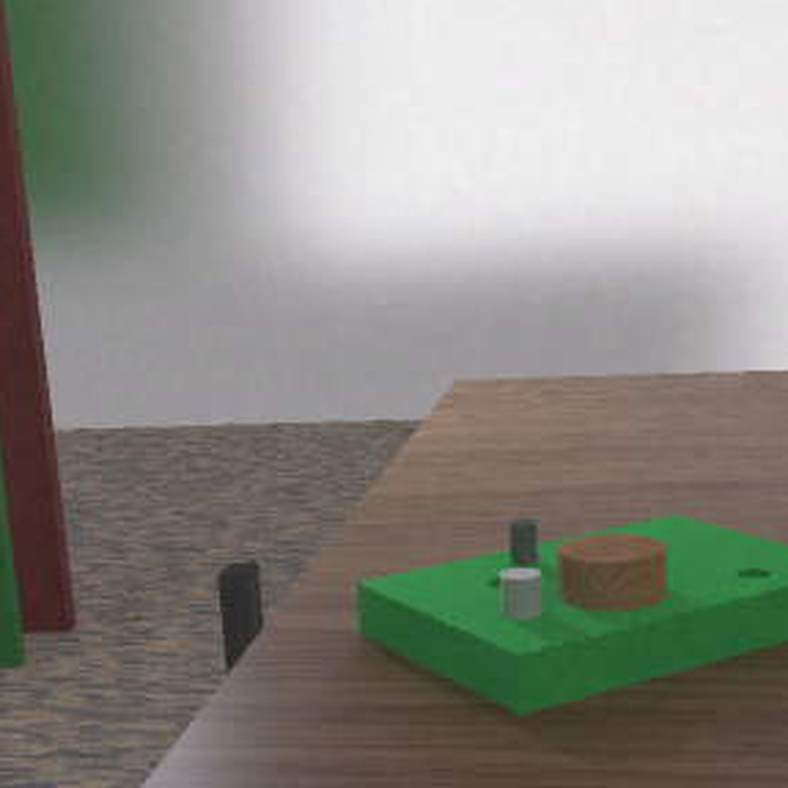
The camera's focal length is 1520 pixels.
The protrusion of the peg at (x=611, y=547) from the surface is 20 millimetres.
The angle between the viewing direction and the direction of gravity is 81 deg.
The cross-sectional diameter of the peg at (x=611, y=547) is 44 millimetres.
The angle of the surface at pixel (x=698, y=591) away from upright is 89 deg.
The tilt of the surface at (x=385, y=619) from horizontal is 90 deg.
